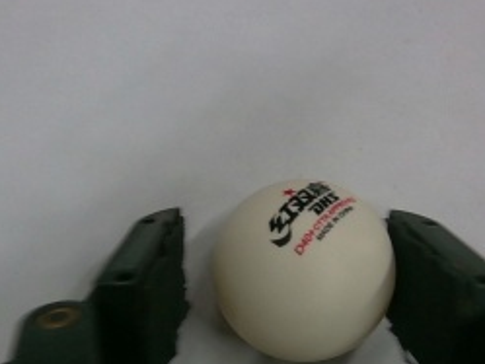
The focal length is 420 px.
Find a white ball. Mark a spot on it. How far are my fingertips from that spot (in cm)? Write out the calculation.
Where the fingertips would meet: pixel (281, 256), depth ≈ 11.4 cm
White ball: pixel (304, 257), depth ≈ 7.2 cm
Ahead = object depth - fingertip depth = 7.2 - 11.4 = -4.2 cm
Right of the fingertips ≈ 0.0 cm
Down from the fingertips ≈ -0.2 cm
Total distance = sqrt(ahead^2 + right^2 + down^2) = sqrt((-4.2)^2 + 0.0^2 + (-0.2)^2) = 4.2 cm
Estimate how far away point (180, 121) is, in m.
0.13
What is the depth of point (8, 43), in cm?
13.6
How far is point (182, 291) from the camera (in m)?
0.10
